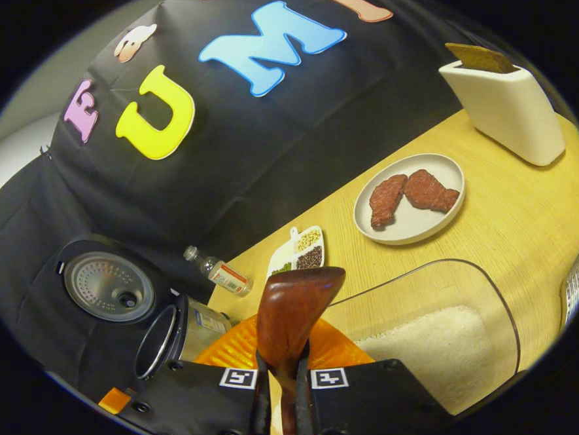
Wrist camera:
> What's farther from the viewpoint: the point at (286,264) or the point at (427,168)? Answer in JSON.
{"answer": "point at (286,264)"}
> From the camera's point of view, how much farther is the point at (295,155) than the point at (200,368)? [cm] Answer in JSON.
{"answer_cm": 49.9}
